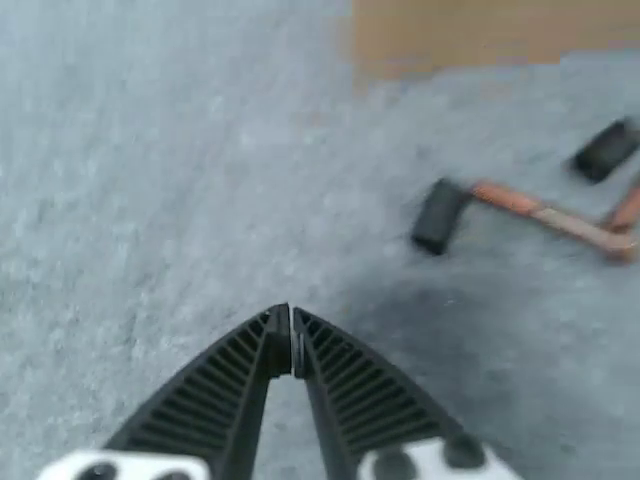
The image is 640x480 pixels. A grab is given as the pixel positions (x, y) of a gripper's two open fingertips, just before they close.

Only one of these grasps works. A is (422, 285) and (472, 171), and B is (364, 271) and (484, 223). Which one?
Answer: A

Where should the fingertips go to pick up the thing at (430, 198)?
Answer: [[399, 205], [478, 238]]

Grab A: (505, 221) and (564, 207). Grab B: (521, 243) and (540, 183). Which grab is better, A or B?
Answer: B

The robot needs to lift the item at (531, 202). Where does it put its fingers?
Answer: [[509, 236], [527, 182]]

